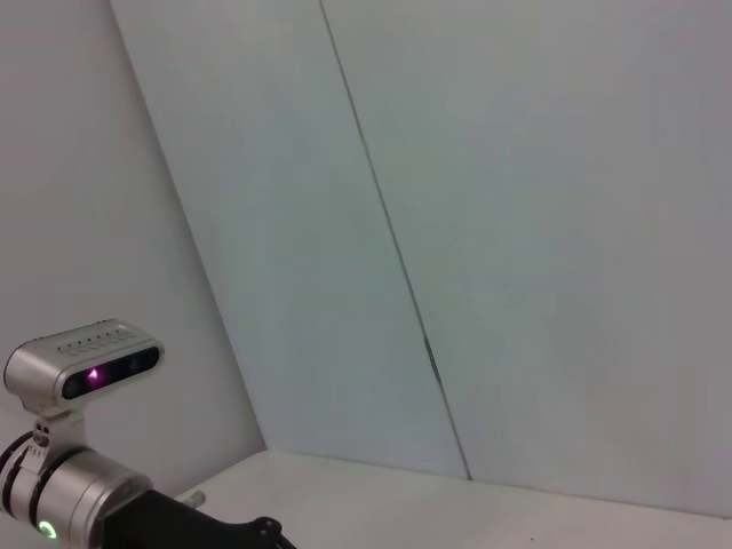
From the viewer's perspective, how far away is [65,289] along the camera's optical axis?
2.965ft

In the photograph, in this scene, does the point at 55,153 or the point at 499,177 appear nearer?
the point at 499,177

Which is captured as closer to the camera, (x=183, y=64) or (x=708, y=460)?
(x=708, y=460)

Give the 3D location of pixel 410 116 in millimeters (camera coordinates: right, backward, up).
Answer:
(32, -617, 143)

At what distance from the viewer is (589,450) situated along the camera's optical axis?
1.928 ft

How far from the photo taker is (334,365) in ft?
2.69

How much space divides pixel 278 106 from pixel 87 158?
0.34 meters

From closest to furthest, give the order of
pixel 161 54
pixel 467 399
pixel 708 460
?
pixel 708 460 → pixel 467 399 → pixel 161 54

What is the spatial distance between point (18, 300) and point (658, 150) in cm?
75.7

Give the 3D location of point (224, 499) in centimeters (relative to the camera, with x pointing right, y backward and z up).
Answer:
(-18.0, -84.3, -27.0)

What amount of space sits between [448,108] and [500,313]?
0.18m

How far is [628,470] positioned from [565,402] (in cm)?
7.1

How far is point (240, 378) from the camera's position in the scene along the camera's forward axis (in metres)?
1.03

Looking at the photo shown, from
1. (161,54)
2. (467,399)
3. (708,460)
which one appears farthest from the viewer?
(161,54)

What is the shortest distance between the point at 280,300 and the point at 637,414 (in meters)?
0.46

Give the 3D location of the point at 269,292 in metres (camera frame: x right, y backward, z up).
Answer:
(-0.132, -0.876, -0.020)

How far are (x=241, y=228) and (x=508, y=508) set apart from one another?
1.524 feet

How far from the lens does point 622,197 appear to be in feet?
1.63

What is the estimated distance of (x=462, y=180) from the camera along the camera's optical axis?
0.60m

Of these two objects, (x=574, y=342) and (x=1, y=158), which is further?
(x=1, y=158)

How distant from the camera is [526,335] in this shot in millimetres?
598

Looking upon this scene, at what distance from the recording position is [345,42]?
2.125ft

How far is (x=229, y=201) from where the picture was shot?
879 millimetres
